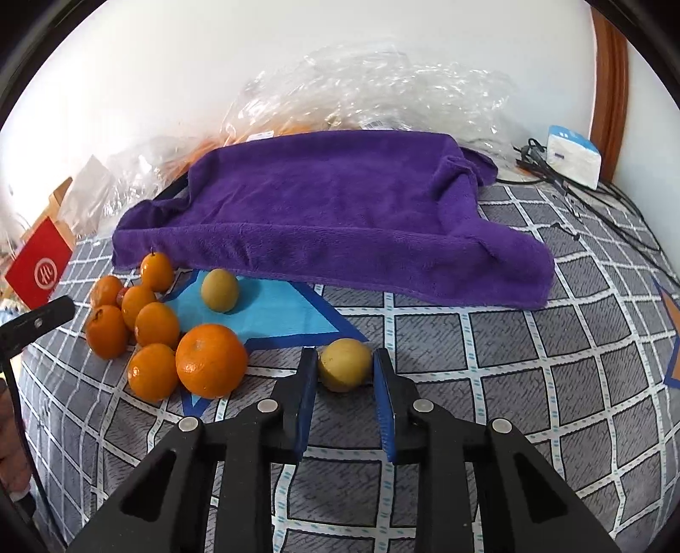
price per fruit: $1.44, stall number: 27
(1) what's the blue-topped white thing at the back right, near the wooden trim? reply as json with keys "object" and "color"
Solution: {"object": "small box or packet", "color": "white and blue"}
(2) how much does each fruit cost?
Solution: each fruit costs $1.44.
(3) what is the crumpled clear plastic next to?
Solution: it's right behind the purple cloth.
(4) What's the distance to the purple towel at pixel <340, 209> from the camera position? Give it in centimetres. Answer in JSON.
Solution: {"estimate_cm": 20.8}
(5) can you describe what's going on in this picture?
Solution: a black two-fingered gripper is reaching over a table with a grey and white checked cloth, holding a round yellowish fruit between its tips. a bunch of orange fruits sits to the left, with a folded purple cloth behind. there's crumpled clear plastic at the back and some black cables on the right.
